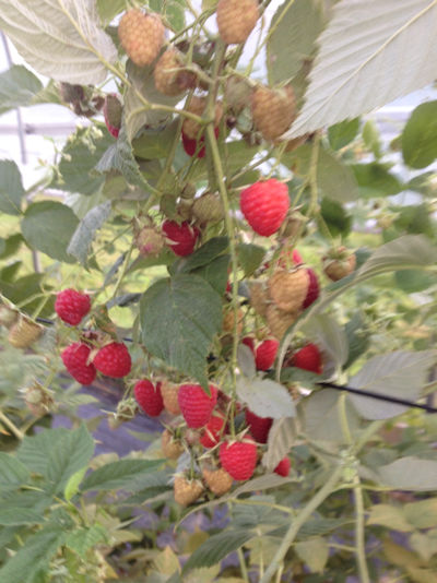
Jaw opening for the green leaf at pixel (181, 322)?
3.7 centimeters
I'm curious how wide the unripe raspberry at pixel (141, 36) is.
1.8 centimeters
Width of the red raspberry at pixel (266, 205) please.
2.1 centimeters
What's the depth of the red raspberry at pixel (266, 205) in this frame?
28.9 centimeters
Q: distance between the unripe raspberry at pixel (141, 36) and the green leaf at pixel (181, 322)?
12.4 centimeters
